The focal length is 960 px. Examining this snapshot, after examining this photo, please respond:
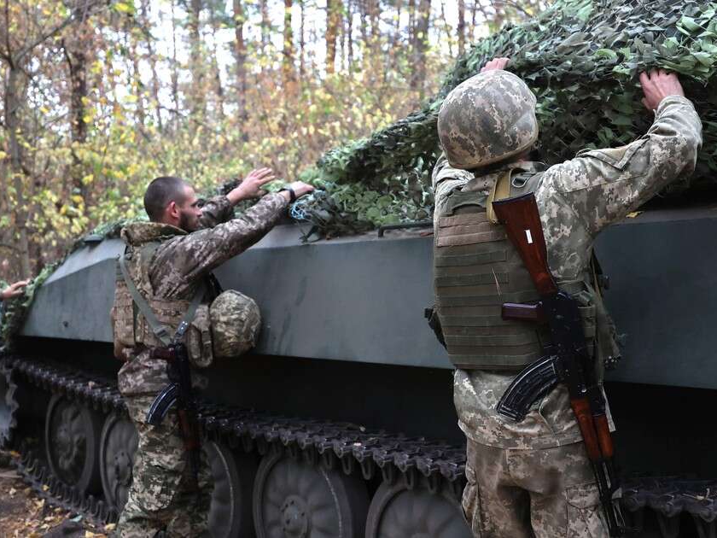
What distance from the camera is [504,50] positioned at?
375cm

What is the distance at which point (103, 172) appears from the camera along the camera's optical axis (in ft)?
40.2

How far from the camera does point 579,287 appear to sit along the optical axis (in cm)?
276

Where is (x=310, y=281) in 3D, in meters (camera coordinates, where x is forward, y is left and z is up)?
(4.39, 0.22, -0.06)

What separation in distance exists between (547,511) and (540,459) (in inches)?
7.2

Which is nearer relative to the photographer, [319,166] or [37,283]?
[319,166]

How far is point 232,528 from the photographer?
512 centimetres

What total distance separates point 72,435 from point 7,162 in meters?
7.07

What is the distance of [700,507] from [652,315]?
57cm

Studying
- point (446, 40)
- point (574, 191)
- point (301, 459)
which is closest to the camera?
point (574, 191)

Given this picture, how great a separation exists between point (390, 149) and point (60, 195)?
9.59 m

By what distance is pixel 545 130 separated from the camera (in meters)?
3.34

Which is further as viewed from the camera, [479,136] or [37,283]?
[37,283]

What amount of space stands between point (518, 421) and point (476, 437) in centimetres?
19

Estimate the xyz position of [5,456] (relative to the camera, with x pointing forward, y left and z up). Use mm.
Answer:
(7873, 2884, -1531)

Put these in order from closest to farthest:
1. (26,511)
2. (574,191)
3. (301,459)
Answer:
(574,191) → (301,459) → (26,511)

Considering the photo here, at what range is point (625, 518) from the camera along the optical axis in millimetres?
3011

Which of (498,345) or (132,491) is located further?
(132,491)

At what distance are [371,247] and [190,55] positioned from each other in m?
15.4

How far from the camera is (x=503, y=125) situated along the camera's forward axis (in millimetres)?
2814

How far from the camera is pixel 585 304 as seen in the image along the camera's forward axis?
8.99 ft

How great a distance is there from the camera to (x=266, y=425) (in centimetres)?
473

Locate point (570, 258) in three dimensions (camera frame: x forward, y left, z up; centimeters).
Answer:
(275, -61, 3)
